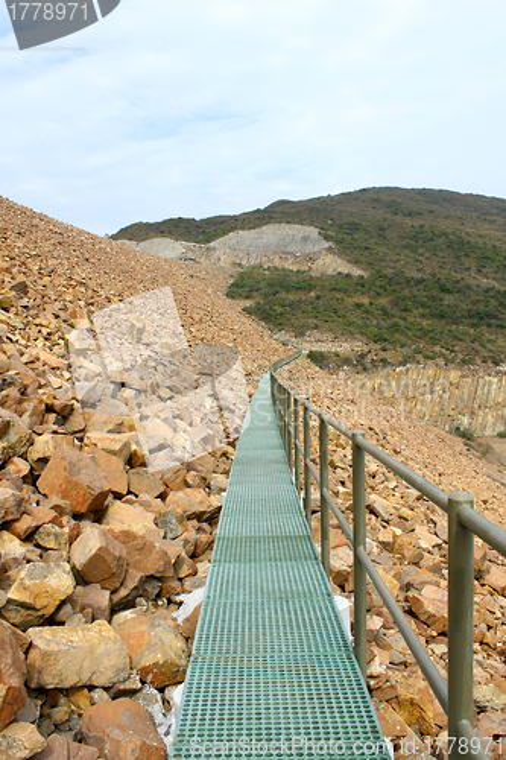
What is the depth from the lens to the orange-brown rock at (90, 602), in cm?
295.6
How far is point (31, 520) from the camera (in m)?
3.219
